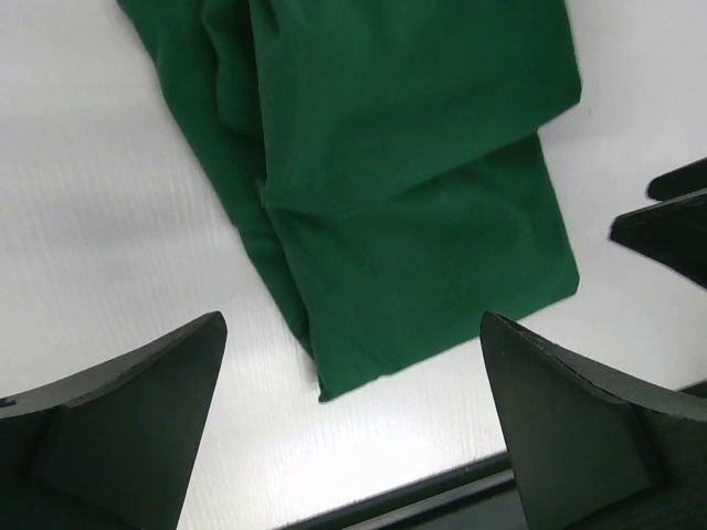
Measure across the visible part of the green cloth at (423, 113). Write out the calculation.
Real size ≈ 21.5 cm
Opposite edges: (222, 201), (572, 49)
Size in pixels = sqrt((572 - 222)^2 + (201 - 49)^2) = 382 px
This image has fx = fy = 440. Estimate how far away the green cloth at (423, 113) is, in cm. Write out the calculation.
Distance from the camera = focal length * real size / size in pixels = 440 * 21.5 / 382 = 24.8 cm
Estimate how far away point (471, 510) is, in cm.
34.8
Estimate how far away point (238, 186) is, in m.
0.237
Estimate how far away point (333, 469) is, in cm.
30.1
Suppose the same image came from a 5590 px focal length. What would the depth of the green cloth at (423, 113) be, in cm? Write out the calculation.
Distance from the camera = focal length * real size / size in pixels = 5590 * 21.5 / 382 = 314.6 cm
